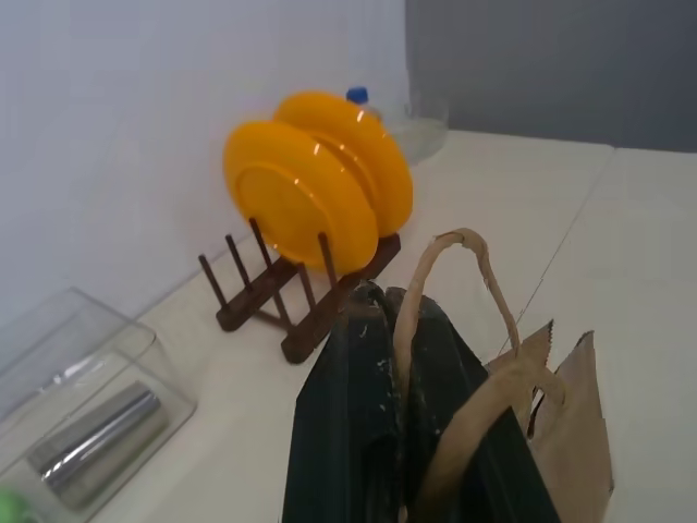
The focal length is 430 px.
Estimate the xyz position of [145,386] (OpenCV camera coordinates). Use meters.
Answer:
(-0.172, 0.105, 0.366)

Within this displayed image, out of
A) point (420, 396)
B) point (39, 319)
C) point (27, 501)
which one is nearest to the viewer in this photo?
point (420, 396)

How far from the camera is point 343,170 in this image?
0.365 meters

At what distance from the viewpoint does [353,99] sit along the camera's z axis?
1.760 feet

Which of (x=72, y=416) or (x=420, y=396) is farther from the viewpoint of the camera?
(x=72, y=416)

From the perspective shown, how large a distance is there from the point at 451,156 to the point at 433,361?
66.4 cm

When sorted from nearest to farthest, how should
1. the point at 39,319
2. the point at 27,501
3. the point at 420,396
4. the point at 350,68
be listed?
the point at 420,396
the point at 27,501
the point at 39,319
the point at 350,68

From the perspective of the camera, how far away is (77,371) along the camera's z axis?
465mm

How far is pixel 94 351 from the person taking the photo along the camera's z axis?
486 mm

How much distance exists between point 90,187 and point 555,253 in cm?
49.5

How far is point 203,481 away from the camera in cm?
33.8

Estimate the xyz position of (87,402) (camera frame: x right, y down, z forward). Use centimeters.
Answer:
(-21.1, 11.4, 34.9)

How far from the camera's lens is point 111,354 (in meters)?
0.473

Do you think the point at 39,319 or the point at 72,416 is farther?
the point at 39,319

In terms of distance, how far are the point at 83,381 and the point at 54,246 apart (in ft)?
0.474

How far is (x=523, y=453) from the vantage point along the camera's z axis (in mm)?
59

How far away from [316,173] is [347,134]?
2.68 inches

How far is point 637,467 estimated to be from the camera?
279 millimetres

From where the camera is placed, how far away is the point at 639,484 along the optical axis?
0.272 metres

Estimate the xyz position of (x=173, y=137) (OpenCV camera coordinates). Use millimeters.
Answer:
(-198, -146, 492)

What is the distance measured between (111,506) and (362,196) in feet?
1.059

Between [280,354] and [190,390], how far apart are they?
0.299ft

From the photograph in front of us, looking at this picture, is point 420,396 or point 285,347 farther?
point 285,347
